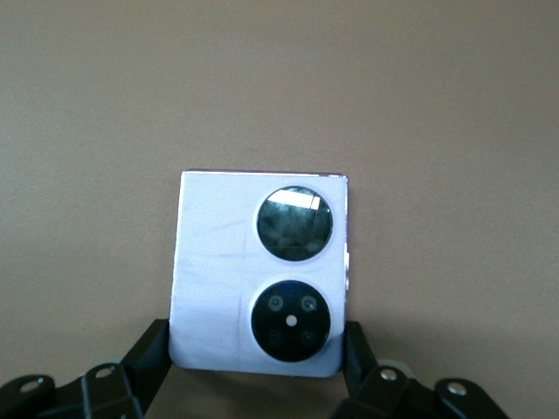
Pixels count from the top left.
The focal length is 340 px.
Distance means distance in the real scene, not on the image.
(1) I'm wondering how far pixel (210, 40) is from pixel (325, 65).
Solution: 64 millimetres.
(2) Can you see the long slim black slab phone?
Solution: No.
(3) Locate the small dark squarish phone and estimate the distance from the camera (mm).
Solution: Not in the image.
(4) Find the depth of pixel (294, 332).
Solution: 135 millimetres.
